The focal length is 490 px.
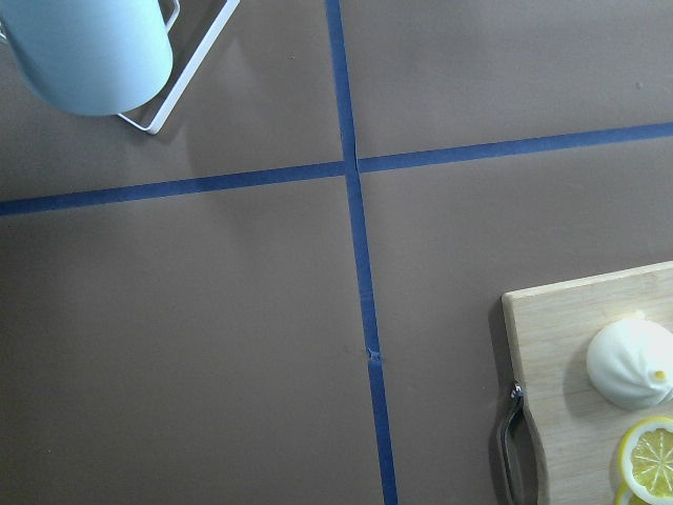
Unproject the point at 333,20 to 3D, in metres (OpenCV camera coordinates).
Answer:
(-0.002, -0.165, 0.342)

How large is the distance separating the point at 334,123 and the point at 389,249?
0.319 ft

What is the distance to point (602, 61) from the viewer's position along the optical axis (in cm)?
34.5

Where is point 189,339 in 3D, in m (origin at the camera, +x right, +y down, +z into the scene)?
(-0.105, 0.060, 0.349)

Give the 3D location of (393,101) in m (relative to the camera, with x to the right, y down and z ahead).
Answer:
(0.040, -0.109, 0.345)

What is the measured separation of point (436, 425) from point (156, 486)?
20.7 cm

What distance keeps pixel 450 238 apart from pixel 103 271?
247 mm

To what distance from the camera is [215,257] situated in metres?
0.35

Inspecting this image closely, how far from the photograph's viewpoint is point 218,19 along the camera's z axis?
0.34m

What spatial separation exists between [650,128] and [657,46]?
0.06m

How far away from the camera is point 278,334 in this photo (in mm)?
349

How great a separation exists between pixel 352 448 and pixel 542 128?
265 millimetres

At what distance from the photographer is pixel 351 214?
0.35 metres

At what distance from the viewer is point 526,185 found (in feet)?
1.14

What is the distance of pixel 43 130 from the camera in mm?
344

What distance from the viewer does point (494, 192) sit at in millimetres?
347

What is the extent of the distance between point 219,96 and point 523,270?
9.77 inches

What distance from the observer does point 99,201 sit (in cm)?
34.5
